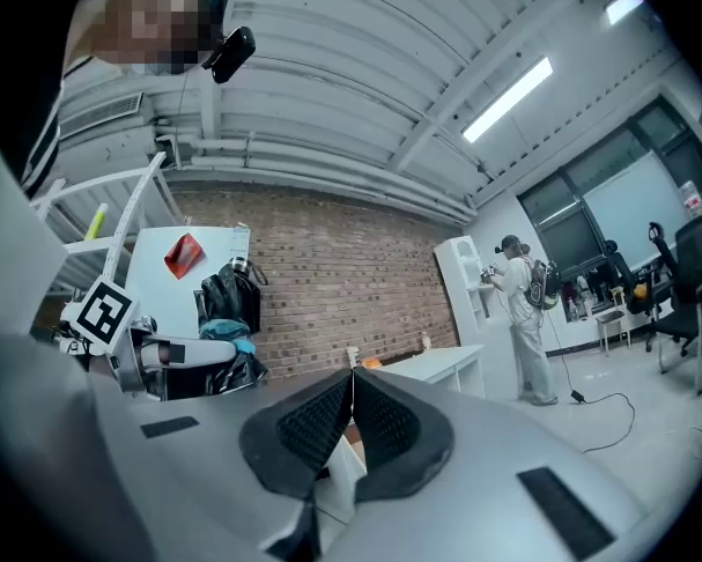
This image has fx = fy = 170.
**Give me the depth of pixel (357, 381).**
0.10 m.

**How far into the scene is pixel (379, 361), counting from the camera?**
1.36 m.

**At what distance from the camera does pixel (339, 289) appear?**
1.45 m.

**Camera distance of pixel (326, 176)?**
1.54 m.

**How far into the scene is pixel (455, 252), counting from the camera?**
1.86 m.

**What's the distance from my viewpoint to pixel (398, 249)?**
1.92 m.

